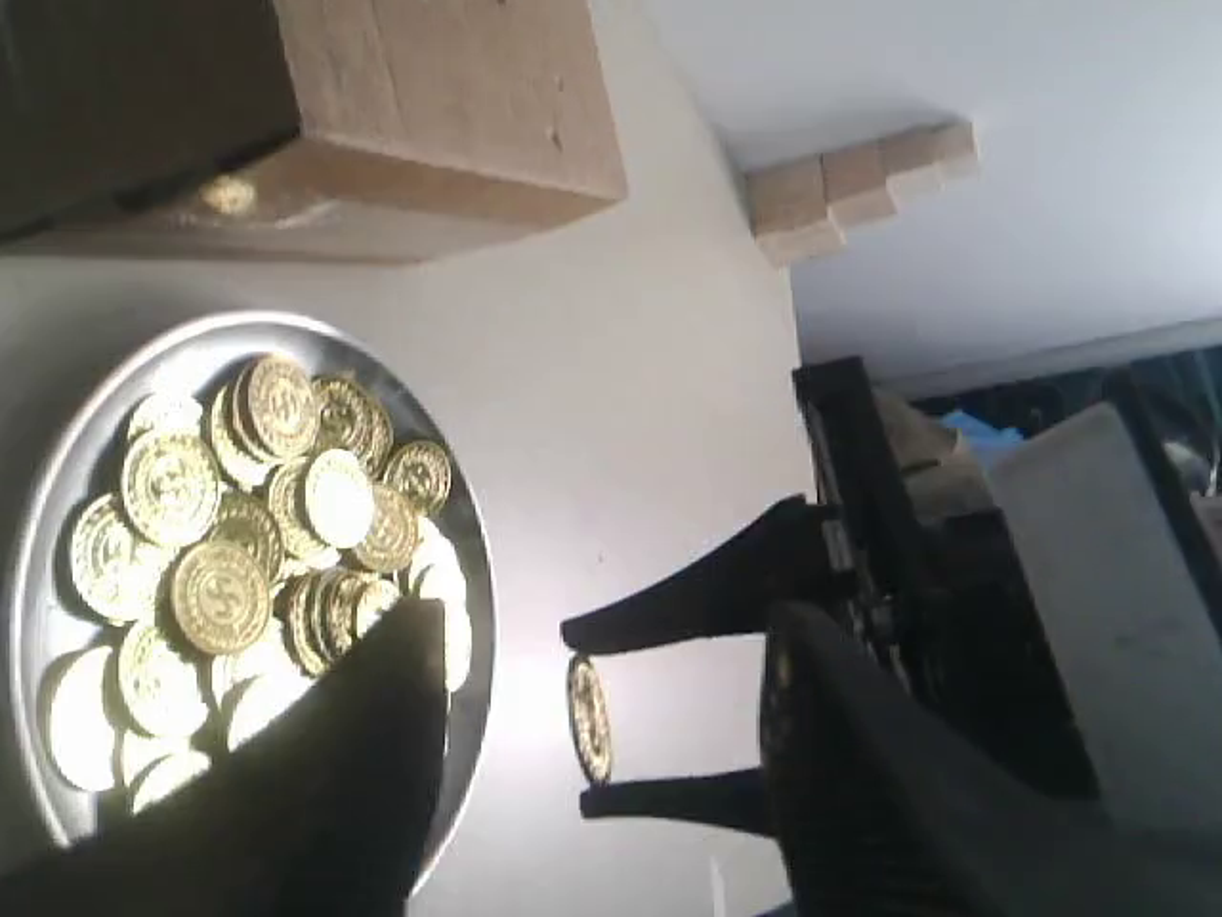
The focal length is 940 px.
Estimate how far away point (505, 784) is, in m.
0.392
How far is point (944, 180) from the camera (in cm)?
98.0
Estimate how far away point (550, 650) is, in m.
0.444
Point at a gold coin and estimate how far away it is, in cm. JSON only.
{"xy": [172, 482], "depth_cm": 26.9}
